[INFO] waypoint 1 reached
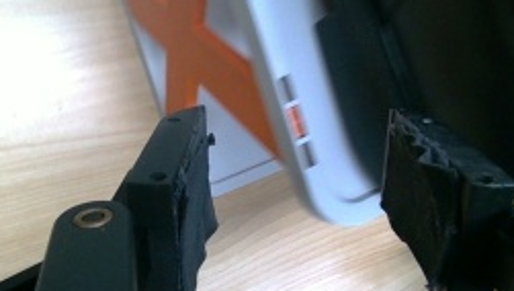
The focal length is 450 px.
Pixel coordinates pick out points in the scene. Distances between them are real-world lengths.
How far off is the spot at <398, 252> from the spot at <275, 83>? 30.1cm.
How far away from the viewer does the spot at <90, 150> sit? 29.6cm.
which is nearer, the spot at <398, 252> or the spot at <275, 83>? The spot at <275, 83>.
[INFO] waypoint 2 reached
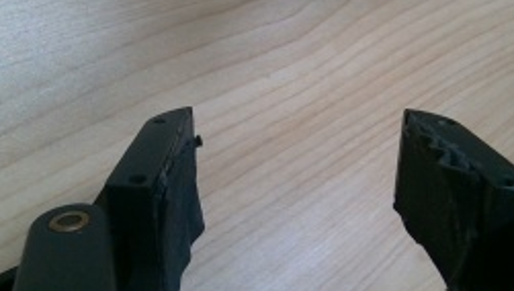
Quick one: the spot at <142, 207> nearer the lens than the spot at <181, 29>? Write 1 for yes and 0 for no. 1
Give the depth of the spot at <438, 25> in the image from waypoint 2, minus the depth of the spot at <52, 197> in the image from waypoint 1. -7.5cm.
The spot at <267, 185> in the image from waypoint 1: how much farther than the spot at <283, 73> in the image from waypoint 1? 19.0cm.
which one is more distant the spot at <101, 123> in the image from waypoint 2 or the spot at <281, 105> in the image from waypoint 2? The spot at <281, 105> in the image from waypoint 2.
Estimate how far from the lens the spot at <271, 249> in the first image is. 35.4cm.
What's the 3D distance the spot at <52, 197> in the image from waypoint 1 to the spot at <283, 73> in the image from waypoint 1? 19.7cm.
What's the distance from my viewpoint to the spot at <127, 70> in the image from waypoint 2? 13.7cm.
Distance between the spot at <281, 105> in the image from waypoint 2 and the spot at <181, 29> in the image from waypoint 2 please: 4.5cm.
